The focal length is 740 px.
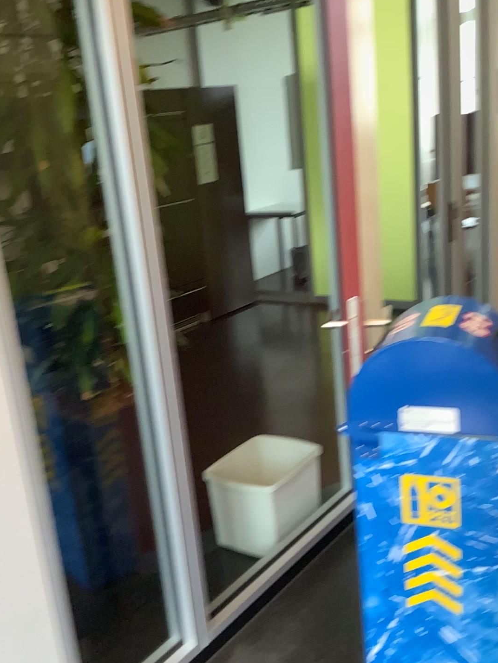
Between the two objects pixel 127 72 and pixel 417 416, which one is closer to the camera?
pixel 417 416

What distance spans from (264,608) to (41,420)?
0.99 m

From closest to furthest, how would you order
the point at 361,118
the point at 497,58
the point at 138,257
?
the point at 361,118 → the point at 138,257 → the point at 497,58

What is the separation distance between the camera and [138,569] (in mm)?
2572

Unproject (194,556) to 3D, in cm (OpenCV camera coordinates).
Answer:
(-16, 65, 213)

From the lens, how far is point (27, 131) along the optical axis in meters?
2.29

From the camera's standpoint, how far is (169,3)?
2418mm

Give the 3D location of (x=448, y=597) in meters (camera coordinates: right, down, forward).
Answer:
(0.49, 0.65, 1.80)

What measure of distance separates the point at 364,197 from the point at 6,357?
93 cm

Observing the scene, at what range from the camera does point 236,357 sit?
2.75 meters

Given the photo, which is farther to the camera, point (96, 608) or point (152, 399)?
point (96, 608)

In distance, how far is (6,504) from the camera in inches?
64.0

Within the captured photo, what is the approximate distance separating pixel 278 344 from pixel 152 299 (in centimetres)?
98

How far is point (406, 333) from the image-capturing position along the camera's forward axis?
1.78 metres

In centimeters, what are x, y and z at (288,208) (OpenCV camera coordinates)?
(15, -46, 276)

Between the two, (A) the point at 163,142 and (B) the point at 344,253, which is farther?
(A) the point at 163,142

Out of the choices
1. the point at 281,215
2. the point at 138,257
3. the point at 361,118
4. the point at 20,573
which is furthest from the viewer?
the point at 281,215

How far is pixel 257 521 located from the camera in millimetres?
2737

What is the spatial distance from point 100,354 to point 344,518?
1213mm

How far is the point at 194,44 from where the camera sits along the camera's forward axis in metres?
2.45

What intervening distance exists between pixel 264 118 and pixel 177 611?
1653mm

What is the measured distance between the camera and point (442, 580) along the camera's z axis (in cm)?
180

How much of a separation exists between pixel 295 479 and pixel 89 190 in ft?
4.31
